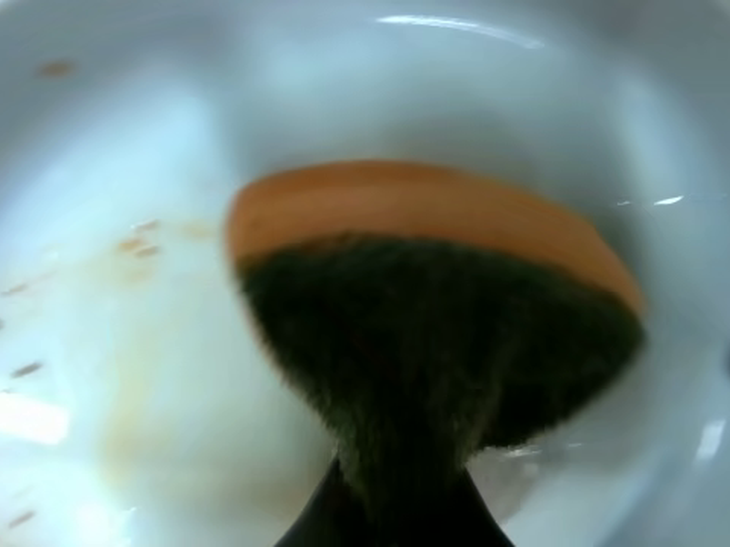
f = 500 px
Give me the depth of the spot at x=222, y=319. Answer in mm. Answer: 87 millimeters
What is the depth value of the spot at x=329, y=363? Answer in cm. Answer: 8.3 centimeters
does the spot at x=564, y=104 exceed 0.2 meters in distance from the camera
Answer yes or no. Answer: No
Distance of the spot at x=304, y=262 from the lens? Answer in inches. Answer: 3.3 inches
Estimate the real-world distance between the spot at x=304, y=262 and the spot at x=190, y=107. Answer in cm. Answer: 2.9 centimeters
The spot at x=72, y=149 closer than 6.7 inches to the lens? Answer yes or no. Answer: Yes
